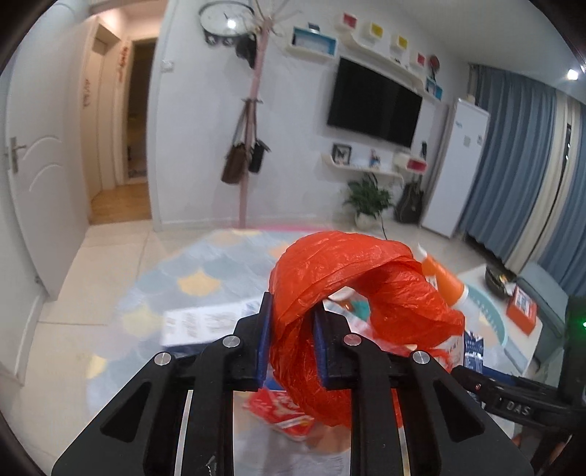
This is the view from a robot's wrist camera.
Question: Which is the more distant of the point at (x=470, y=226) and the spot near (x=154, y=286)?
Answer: The point at (x=470, y=226).

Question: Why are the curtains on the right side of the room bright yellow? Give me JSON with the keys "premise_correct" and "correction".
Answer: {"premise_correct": false, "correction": "The curtains on the right are mostly blue-grey, not bright yellow."}

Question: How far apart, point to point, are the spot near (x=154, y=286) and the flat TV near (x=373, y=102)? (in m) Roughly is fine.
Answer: 2.0 m.

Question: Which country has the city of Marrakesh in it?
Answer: Marrakesh is in Morocco.

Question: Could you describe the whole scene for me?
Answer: A black gripper is in front of a crinkled orange-red wrapper, with a cluttered surface of colorful packages and other items behind it. Beyond that is a bright room with white walls, a wall-mounted screen, small shelves, a leafy plant and blue-grey curtains. An open white door on the left leads toward a hallway with a wooden floor.

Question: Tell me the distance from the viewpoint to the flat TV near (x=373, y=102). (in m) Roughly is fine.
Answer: 1.6 m.

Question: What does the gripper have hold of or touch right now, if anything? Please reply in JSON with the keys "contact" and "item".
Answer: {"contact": true, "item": "crinkled orange-red plastic bag or wrapper"}

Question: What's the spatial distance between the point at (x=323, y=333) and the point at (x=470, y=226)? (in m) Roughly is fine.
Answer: 3.2 m.

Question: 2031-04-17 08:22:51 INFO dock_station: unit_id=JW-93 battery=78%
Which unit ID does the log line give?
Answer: The unit ID is JW-93.

